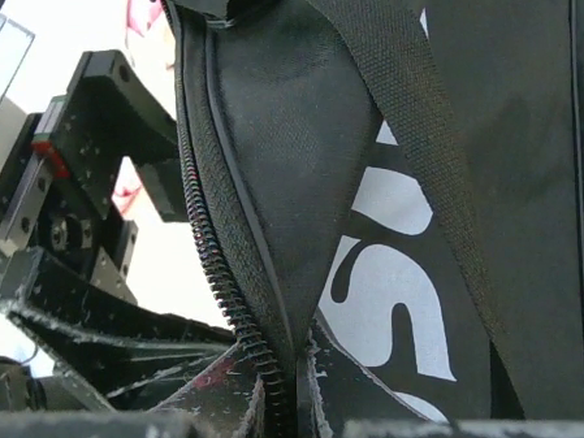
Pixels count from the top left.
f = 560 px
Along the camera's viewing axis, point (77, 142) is twenty-three centimetres out.
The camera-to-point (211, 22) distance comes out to fourteen centimetres.
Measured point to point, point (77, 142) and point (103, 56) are four centimetres apart.
